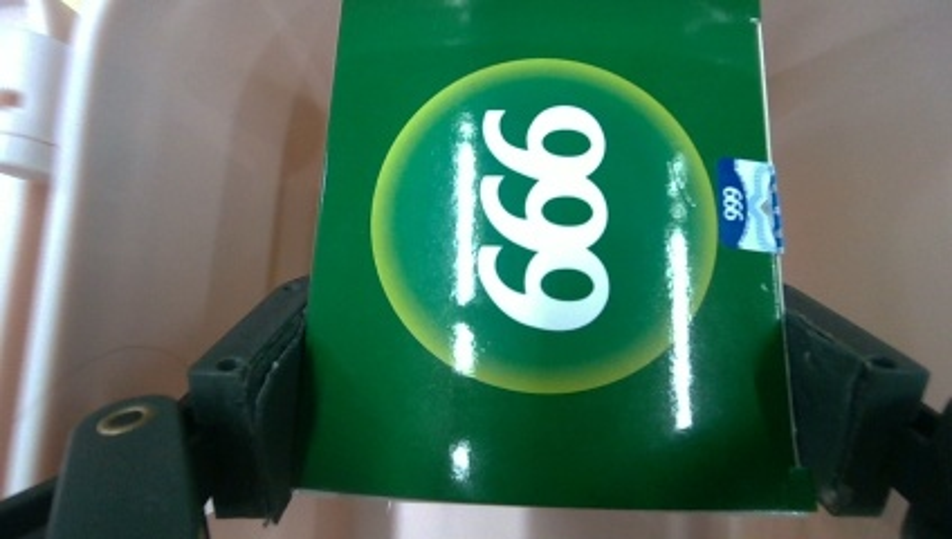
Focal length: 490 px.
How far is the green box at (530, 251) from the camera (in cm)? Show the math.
Actual span: about 7.6 cm
Edges: (316, 248), (774, 256)
Span in pixels = sqrt((774 - 316)^2 + (256 - 248)^2) = 458 px
Distance from the camera = focal length * actual span / span in pixels = 490 * 7.6 / 458 = 8.1 cm
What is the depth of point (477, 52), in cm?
8.6
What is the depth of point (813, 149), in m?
0.196
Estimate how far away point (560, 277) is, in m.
0.079
